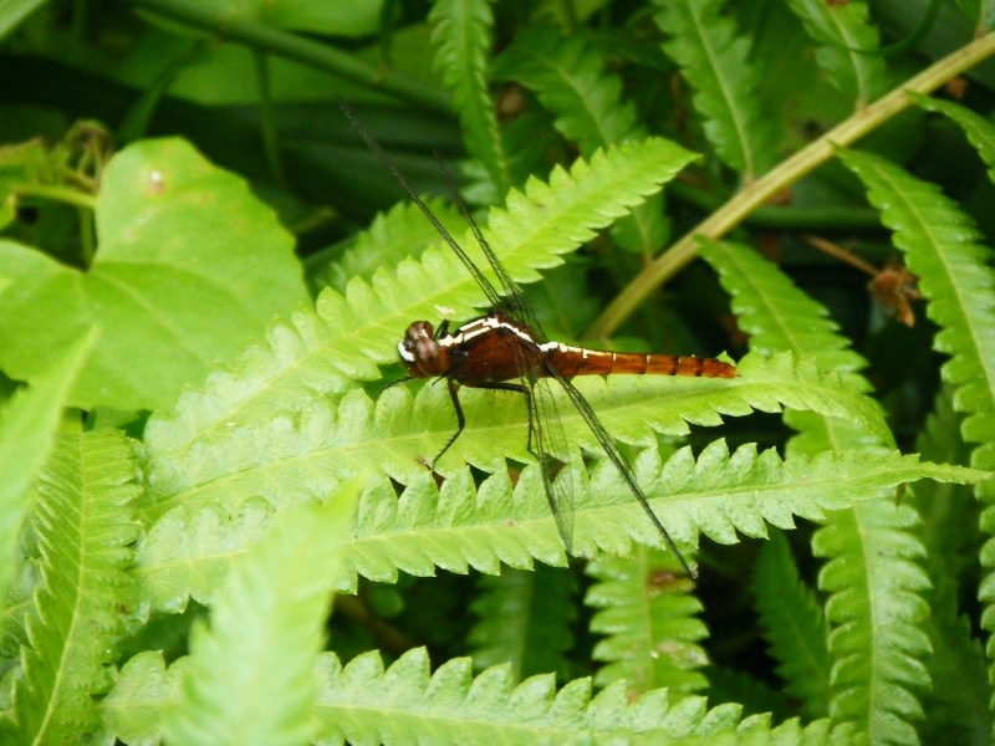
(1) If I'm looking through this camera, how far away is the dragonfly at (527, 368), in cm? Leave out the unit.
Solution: 17.9
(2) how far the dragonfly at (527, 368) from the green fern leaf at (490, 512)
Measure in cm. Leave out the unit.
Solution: 3.3
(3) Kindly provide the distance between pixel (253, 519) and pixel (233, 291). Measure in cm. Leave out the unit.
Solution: 4.9
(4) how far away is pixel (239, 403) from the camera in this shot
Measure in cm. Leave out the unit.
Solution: 15.8
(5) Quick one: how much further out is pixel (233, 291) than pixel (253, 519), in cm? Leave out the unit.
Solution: 4.0
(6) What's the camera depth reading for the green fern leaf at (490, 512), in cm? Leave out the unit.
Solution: 15.0
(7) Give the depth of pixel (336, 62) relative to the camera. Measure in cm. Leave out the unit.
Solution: 22.8
